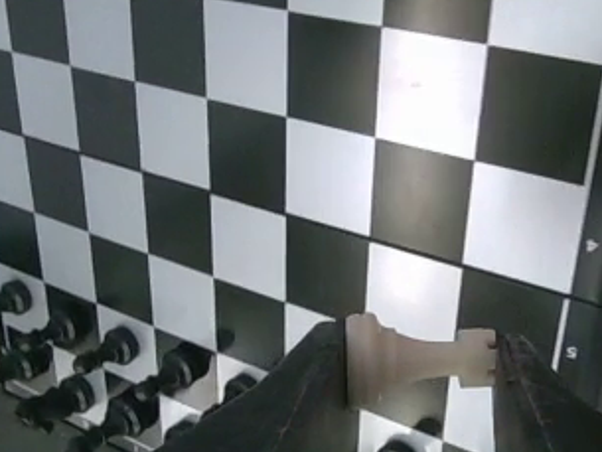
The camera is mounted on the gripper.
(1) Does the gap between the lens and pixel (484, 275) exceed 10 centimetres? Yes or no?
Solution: Yes.
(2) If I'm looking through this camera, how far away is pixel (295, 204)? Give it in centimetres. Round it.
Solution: 25 centimetres.
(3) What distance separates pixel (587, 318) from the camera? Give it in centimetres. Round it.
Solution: 20 centimetres.
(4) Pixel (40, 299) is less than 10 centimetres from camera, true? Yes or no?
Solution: No.
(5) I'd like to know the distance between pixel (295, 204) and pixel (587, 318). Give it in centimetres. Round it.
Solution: 10 centimetres.
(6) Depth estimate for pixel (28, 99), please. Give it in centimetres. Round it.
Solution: 31 centimetres.
